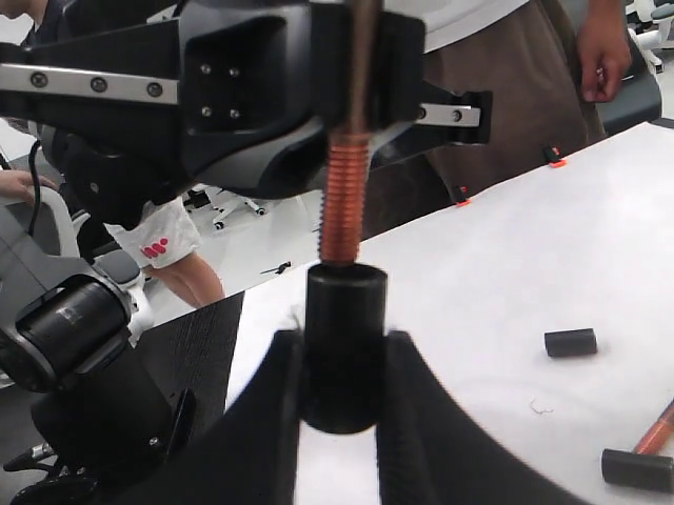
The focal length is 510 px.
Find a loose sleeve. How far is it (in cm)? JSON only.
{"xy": [571, 343], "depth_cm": 37.0}
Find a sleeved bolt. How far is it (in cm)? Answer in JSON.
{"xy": [642, 460], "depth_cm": 27.0}
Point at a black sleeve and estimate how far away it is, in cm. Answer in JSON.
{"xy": [343, 339], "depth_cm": 10.3}
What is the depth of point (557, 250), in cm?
51.8
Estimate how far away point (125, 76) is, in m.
0.146
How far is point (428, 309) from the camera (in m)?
0.510
